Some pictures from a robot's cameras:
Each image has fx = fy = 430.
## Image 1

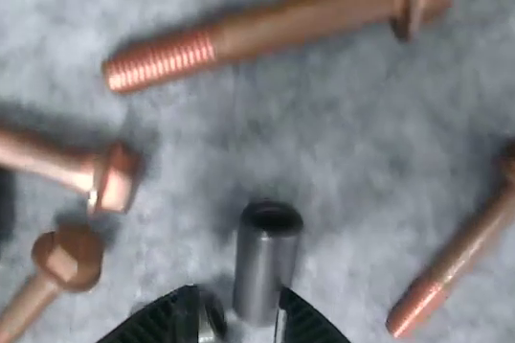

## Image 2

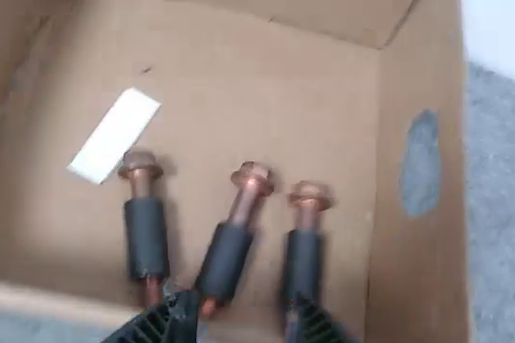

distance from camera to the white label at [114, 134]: 21 centimeters
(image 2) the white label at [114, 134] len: 5 centimeters
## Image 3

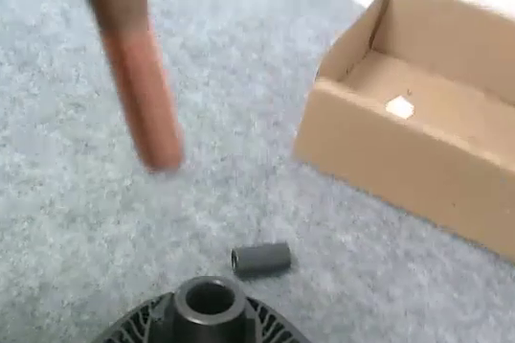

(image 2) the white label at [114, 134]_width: 2 centimeters
